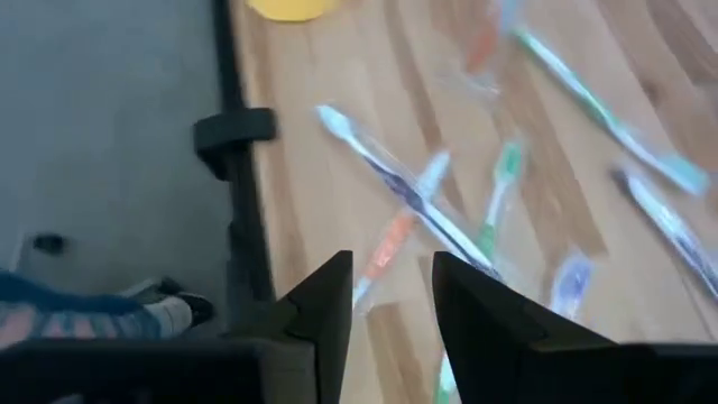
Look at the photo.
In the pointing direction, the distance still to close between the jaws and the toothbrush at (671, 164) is 16 cm.
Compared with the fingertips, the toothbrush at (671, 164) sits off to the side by 22 cm right.
